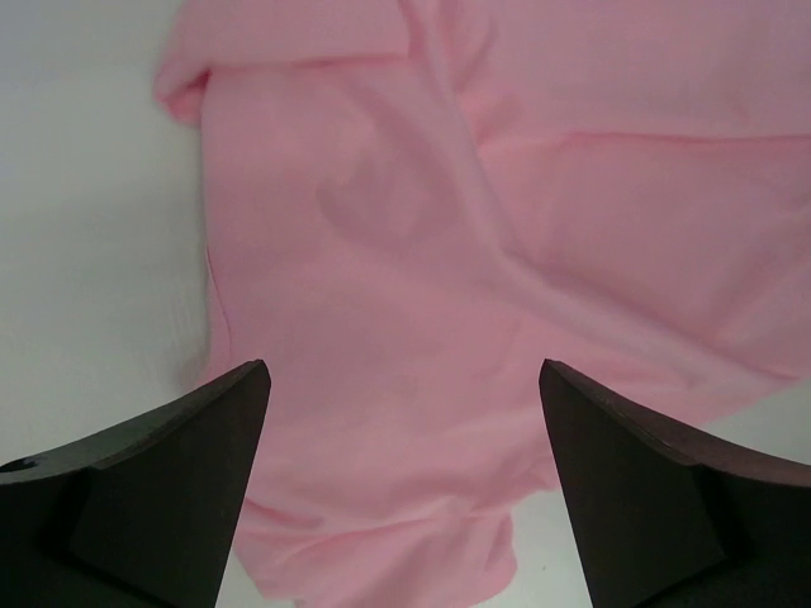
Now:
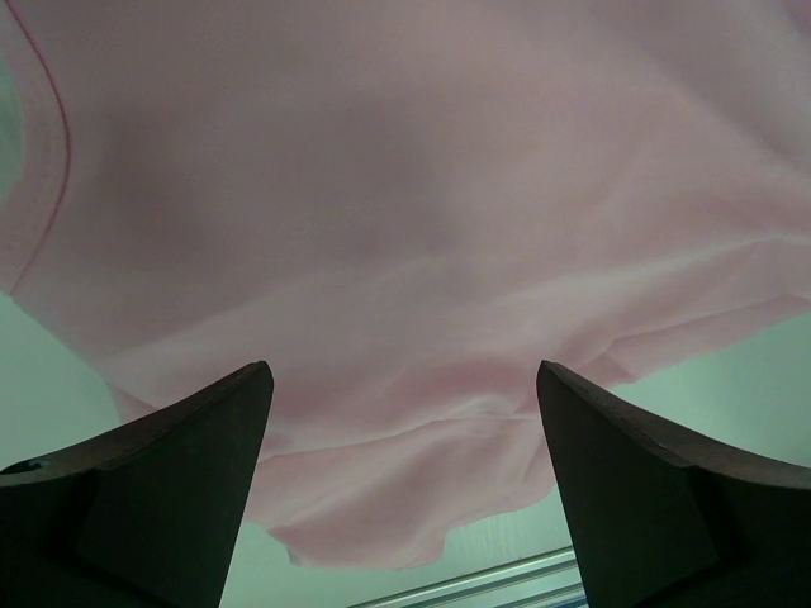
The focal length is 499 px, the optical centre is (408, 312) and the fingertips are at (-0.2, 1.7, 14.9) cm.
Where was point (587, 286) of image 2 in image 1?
[505, 424]
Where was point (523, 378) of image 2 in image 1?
[474, 486]
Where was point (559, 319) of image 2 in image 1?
[492, 446]
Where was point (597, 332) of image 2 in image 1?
[520, 455]
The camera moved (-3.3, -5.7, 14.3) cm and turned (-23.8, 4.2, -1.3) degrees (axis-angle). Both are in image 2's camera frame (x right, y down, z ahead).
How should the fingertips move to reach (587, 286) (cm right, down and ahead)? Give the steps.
In image 1: (505, 424)
Lens distortion: small
Without the rotation = (505, 424) rotated by (23.8, -4.2, 1.3) degrees = (466, 215)
Parallax in x = 466 - 587 = -121 px
Pixels from centre = 466 - 408 = 58 px
Depth = (focal length * move right - pixels from centre * move ahead) / parallax = (499 * (-3.3) - 58 * 14.3) / (-121) = (-1646.7 - 829.4) / (-121) = -2476.1 / (-121) = 20.5 cm
Right of the camera = (x - centre x) * depth / focal length = (587 - 408) * 20.5 / 499 = 7.4 cm
Down from the camera = (y - centre y) * depth / focal length = (286 - 312) * 20.5 / 499 = -1.1 cm
Offset = (right, down, depth) - fingertips = (7.4, -1.1, 20.5) - (-0.2, 1.7, 14.9) = (7.6, -2.8, 5.6) cm
Between the fingers? no
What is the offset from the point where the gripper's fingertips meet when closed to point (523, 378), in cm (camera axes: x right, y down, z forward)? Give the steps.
In image 1: (474, 486)
Lens distortion: small
Without the rotation = (474, 486) rotated by (23.8, -4.2, 1.3) degrees = (433, 273)
Parallax in y = 273 - 378 = -105 px
Pixels from centre = 273 - 312 = -39 px
Depth = (focal length * move down - pixels from centre * move ahead) / parallax = (499 * (-5.7) - (-39) * 14.3) / (-105) = (-2844.3 - (-557.7)) / (-105) = -2286.6 / (-105) = 21.8 cm
Right of the camera = (x - centre x) * depth / focal length = (523 - 408) * 21.8 / 499 = 5.0 cm
Down from the camera = (y - centre y) * depth / focal length = (378 - 312) * 21.8 / 499 = 2.9 cm
Offset = (right, down, depth) - fingertips = (5.0, 2.9, 21.8) - (-0.2, 1.7, 14.9) = (5.2, 1.2, 6.9) cm
Between the fingers? no
